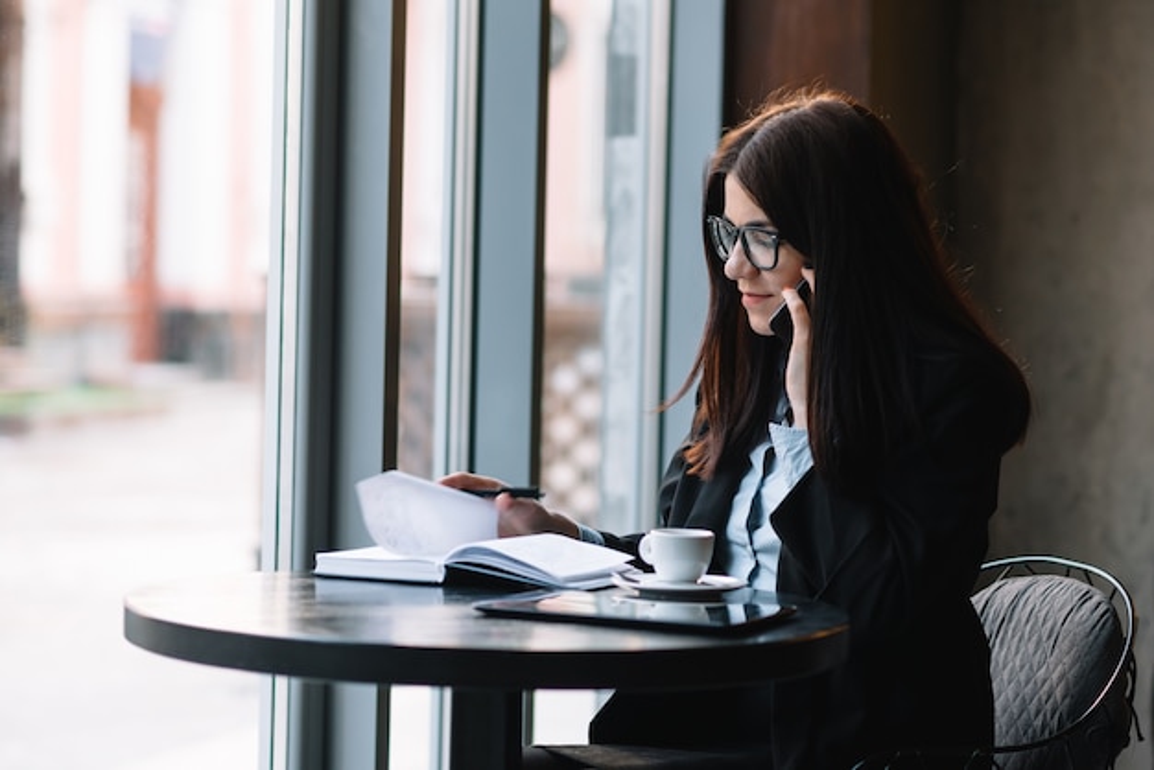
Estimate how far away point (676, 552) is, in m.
3.24
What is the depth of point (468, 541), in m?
3.35
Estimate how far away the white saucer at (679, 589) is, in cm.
320.9
